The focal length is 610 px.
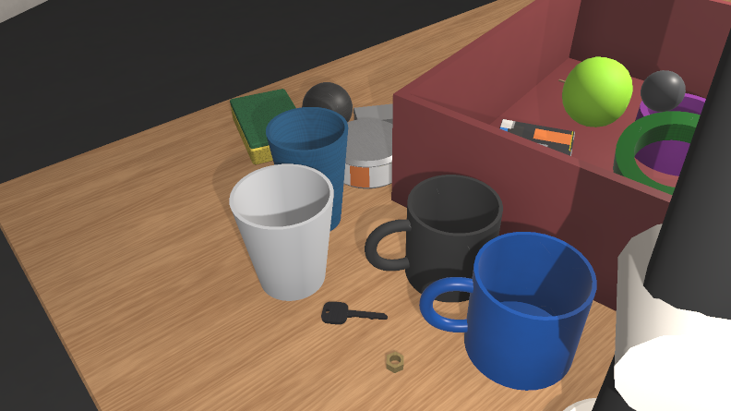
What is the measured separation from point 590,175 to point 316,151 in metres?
0.213

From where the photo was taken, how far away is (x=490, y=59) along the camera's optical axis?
0.634m

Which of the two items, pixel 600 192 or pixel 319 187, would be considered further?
pixel 319 187

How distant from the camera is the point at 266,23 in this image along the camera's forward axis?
262.2cm

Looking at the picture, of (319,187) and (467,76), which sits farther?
(467,76)

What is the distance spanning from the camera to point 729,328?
0.239m

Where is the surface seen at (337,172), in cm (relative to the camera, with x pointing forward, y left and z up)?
(52.8, 2.4, 2.9)

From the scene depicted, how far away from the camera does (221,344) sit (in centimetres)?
47.7

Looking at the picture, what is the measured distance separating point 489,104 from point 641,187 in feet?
0.916

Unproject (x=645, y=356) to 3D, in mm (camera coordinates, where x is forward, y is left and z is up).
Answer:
(255, -119, -64)

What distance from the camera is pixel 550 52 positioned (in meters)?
0.764

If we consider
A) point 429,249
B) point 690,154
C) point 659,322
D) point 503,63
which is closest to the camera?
point 690,154

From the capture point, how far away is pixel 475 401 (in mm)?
434

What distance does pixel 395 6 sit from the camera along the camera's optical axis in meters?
2.747

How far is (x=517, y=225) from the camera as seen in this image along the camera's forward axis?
1.688ft

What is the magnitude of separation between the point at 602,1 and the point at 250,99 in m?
0.455

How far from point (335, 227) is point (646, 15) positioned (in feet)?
1.564
